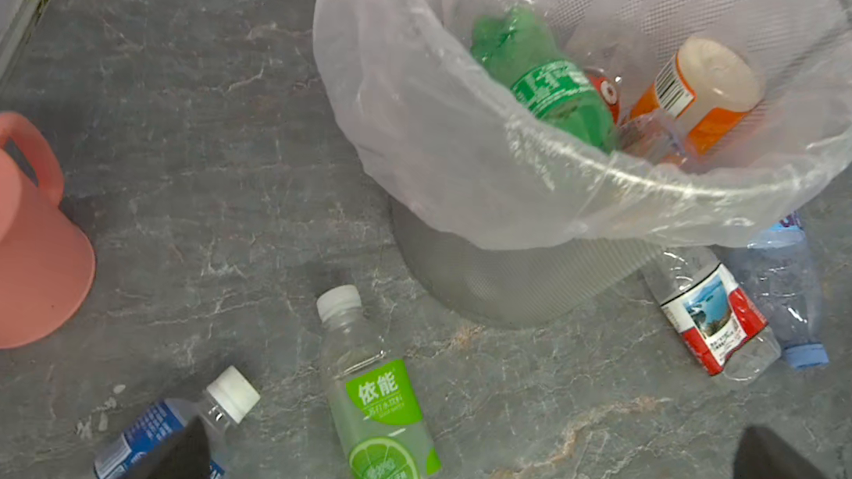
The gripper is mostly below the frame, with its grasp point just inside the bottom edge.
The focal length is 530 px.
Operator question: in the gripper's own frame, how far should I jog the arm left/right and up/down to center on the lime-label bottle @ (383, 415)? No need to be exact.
It's 5 centimeters left and 21 centimeters down in the gripper's frame.
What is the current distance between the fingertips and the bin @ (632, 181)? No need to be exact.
14 centimeters away.
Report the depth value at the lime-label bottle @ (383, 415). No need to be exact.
Its depth is about 35 centimeters.
